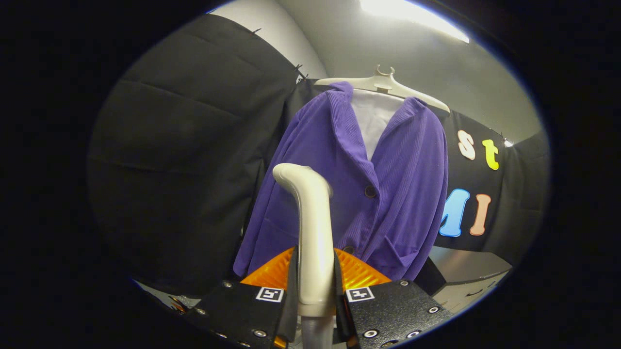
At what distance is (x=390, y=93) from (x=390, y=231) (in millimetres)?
364

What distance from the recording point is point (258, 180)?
32.79 inches

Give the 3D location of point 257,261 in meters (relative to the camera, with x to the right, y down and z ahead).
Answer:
(-0.126, 0.200, 0.289)

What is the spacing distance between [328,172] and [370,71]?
3165 mm

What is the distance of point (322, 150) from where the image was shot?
290mm

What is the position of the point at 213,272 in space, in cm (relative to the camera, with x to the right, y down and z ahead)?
(-59.2, 61.1, 63.0)

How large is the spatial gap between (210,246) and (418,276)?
36.12 inches

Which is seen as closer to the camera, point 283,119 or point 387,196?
point 387,196

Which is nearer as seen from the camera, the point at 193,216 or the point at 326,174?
the point at 326,174

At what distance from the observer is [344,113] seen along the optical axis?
0.914ft

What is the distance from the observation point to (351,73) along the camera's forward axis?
2442 millimetres

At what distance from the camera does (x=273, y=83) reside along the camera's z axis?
0.84 metres

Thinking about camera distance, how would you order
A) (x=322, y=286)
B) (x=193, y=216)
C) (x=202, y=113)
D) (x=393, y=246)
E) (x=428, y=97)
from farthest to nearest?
(x=193, y=216) → (x=202, y=113) → (x=428, y=97) → (x=393, y=246) → (x=322, y=286)

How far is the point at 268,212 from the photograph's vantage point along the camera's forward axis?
30.6 cm

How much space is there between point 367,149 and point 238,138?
2.240 feet

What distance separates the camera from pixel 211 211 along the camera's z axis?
0.64m

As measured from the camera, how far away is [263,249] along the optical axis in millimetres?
293
